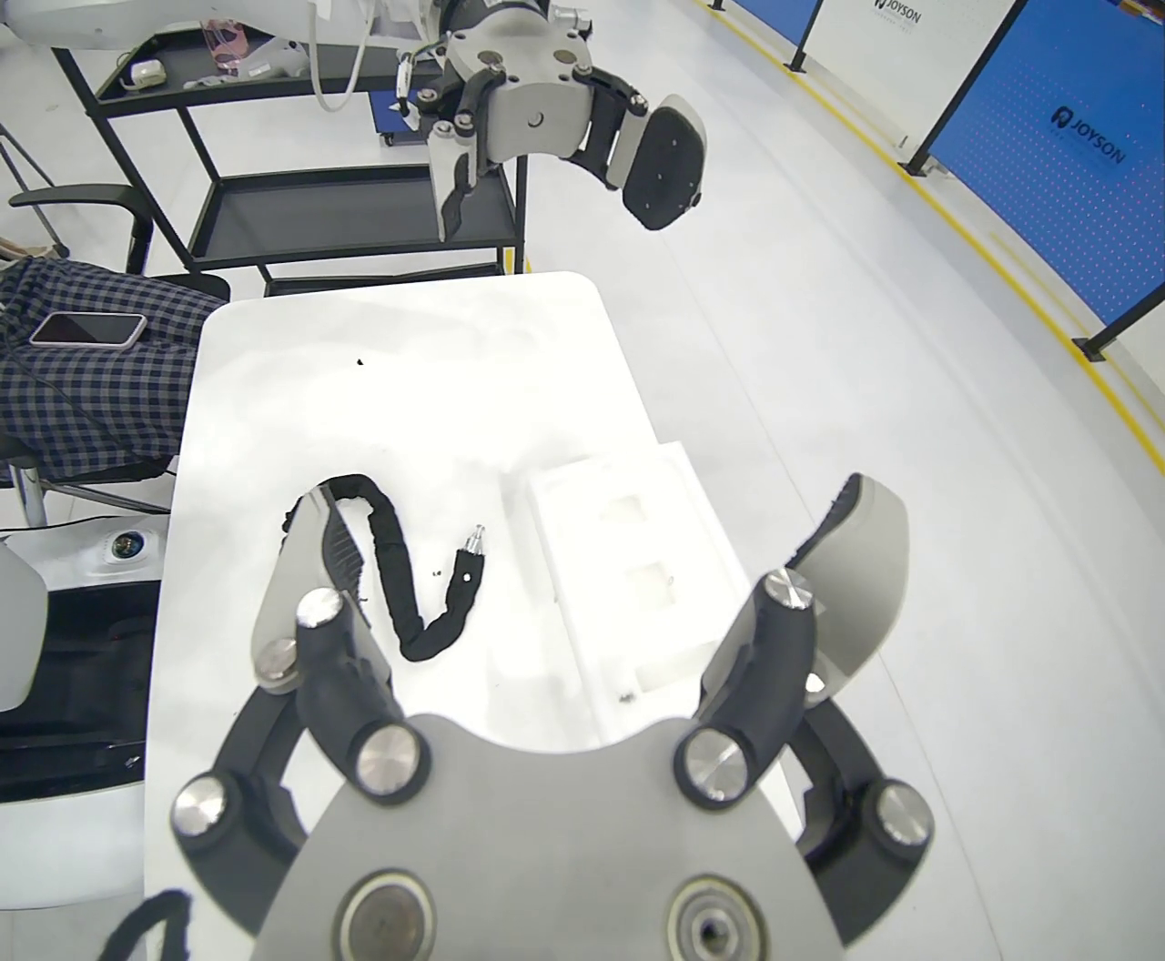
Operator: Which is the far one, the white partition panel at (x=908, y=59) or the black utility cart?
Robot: The white partition panel is more distant.
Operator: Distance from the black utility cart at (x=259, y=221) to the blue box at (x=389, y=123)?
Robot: Estimated: 125.9 cm.
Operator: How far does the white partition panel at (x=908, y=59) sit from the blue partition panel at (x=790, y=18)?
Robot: The distance is about 126.6 cm.
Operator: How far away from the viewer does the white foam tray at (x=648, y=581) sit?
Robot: It's 47.5 cm away.
